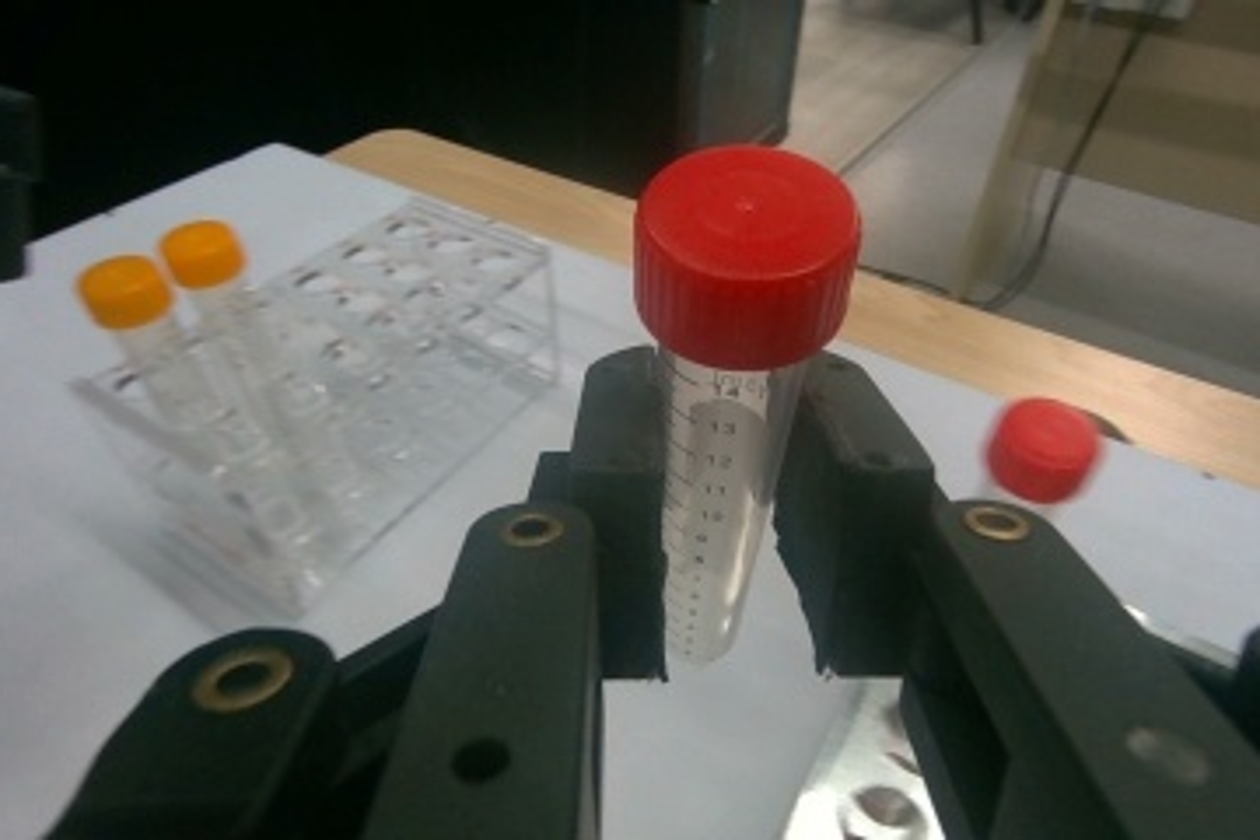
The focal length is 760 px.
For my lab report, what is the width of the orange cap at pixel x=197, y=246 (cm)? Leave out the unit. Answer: 1.9
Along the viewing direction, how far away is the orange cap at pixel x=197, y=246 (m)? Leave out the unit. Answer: 0.217
